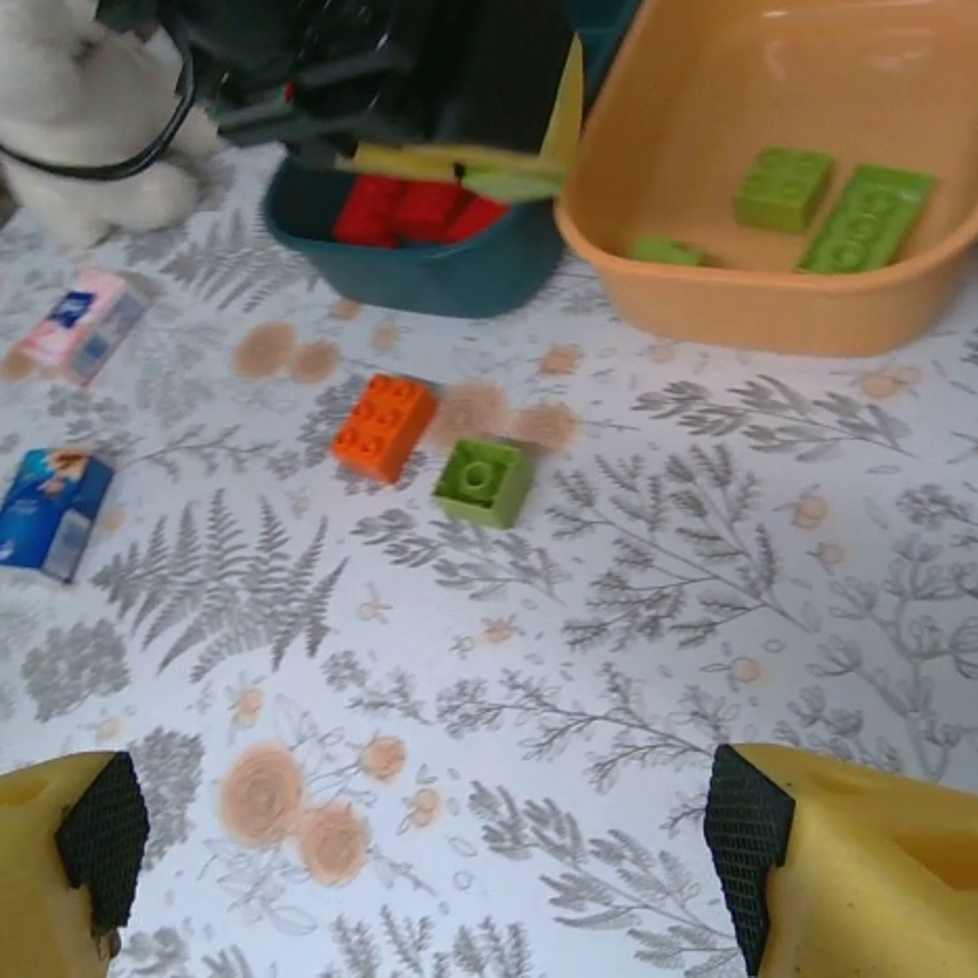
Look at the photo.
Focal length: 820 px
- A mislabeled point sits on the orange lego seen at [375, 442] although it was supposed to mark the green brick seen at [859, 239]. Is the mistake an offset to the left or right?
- Left.
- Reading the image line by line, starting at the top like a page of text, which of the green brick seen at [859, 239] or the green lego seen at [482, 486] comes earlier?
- The green brick.
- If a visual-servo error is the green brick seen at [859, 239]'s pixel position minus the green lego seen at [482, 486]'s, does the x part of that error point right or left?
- Right.
